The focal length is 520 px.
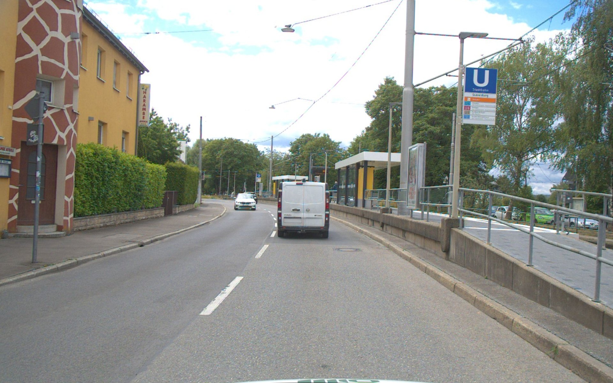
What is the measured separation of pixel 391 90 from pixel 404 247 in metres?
48.0

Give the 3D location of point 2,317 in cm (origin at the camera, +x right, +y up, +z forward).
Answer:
(-371, -147, 618)

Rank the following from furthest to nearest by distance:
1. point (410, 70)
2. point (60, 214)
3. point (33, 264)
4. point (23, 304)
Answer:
1. point (410, 70)
2. point (60, 214)
3. point (33, 264)
4. point (23, 304)

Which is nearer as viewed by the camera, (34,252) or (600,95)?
(34,252)

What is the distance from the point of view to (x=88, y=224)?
16925 mm

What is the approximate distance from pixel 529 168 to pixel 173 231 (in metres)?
26.5

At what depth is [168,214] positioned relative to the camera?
29.5 meters

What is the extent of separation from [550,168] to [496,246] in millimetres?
21032

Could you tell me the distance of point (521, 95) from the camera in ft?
129

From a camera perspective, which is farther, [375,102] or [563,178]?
[375,102]

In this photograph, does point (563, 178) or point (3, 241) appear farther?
point (563, 178)

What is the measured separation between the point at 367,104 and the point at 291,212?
5010cm

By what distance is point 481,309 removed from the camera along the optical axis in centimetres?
712

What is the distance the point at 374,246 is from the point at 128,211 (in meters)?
11.4

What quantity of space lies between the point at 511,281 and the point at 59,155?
1256 centimetres

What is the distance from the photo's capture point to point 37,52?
44.6 feet

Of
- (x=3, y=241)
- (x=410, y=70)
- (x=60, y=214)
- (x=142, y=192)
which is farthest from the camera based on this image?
(x=142, y=192)

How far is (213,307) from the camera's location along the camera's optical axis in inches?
273

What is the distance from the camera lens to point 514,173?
37.0m

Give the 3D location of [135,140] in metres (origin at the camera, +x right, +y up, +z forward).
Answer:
(-10.56, 2.72, 30.84)

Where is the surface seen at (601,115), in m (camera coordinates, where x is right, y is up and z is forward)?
(14.49, 3.47, 25.81)

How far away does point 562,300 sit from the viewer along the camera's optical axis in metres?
6.25

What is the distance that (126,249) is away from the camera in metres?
13.6
